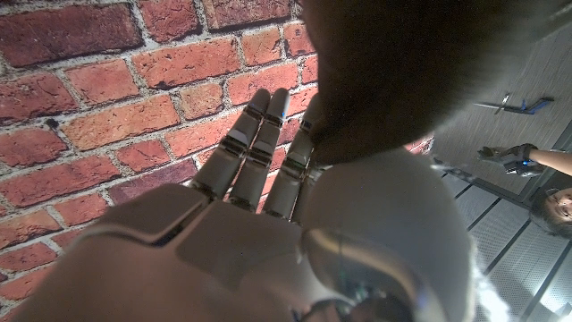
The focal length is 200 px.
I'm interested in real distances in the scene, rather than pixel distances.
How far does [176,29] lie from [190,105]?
0.414 feet

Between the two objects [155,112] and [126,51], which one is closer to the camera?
[126,51]

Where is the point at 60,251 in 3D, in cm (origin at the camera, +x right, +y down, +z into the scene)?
(-52.1, 17.6, 45.2)

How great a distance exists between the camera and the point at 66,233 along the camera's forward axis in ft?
1.438

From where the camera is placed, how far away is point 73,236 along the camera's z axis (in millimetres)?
446

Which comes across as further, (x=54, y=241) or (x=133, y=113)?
(x=54, y=241)

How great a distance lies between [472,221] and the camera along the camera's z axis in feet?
5.056

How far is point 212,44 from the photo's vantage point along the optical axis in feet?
1.299

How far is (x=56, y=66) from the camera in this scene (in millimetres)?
319

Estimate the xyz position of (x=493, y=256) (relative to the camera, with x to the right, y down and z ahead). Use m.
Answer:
(1.357, 0.542, 1.322)

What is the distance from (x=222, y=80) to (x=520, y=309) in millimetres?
1819

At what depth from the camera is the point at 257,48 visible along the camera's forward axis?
433 millimetres

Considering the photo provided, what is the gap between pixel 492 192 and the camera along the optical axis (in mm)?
1677

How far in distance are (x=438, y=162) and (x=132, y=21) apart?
245.5cm

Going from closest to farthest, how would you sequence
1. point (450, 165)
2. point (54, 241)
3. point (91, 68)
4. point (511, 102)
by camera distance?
point (91, 68)
point (54, 241)
point (511, 102)
point (450, 165)

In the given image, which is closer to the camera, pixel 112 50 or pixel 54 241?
pixel 112 50

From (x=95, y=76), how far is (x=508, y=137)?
226.7cm

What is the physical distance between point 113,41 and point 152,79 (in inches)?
2.73

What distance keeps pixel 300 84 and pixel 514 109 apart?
1785 mm

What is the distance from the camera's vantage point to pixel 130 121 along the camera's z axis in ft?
1.286

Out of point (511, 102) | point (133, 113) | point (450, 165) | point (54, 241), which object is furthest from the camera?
point (450, 165)

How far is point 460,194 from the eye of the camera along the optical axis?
5.729ft

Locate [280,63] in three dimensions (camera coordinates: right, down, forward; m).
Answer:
(-0.023, -0.228, 0.468)
